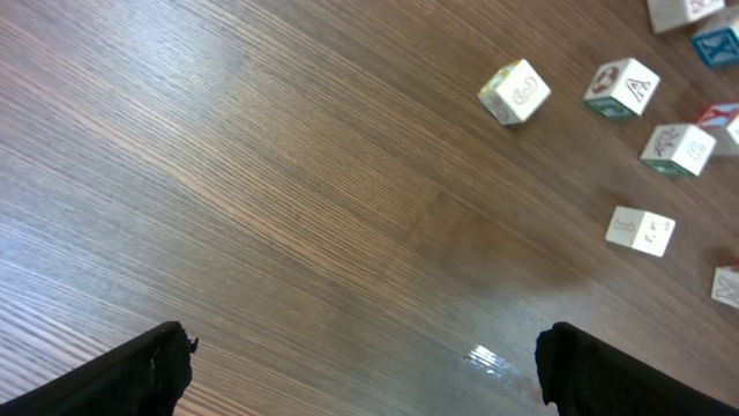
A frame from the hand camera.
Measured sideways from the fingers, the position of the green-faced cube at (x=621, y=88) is 180 mm to the right.
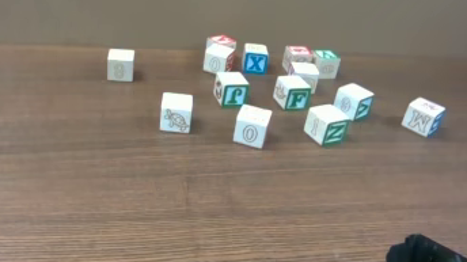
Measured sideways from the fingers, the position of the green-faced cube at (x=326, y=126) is 138 mm to the right.
